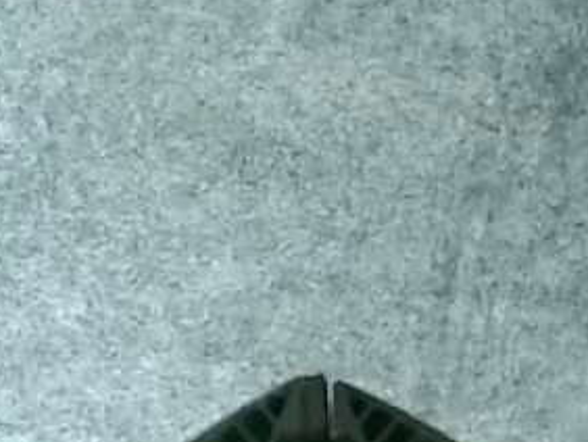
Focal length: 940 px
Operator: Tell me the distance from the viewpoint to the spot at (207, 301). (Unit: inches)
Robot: 10.9 in.
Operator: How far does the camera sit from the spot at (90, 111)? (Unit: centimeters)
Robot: 28.3 cm.
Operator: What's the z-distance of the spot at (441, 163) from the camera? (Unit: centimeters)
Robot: 26.3 cm.
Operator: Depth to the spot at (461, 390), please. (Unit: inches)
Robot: 10.4 in.
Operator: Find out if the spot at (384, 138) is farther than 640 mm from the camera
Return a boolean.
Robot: False
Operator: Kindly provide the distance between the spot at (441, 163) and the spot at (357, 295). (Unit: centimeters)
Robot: 4.4 cm.
